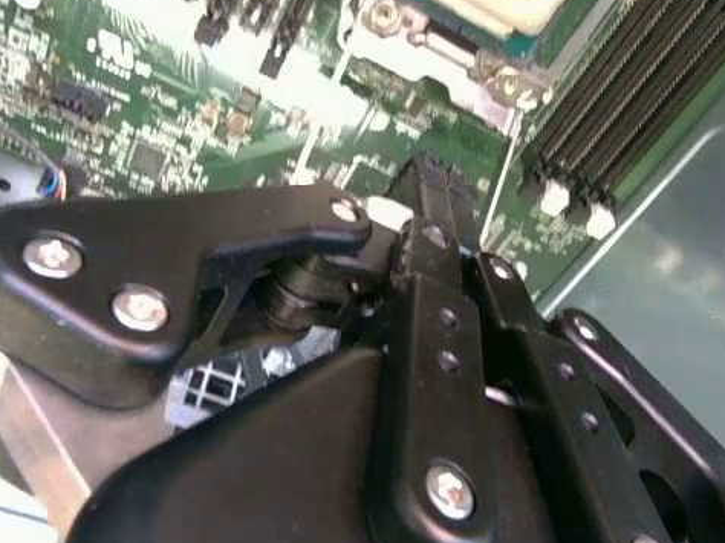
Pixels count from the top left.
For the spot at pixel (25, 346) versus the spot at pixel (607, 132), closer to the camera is the spot at pixel (25, 346).
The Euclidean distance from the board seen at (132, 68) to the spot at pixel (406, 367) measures 162 millimetres.
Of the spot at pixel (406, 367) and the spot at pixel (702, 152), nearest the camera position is the spot at pixel (406, 367).
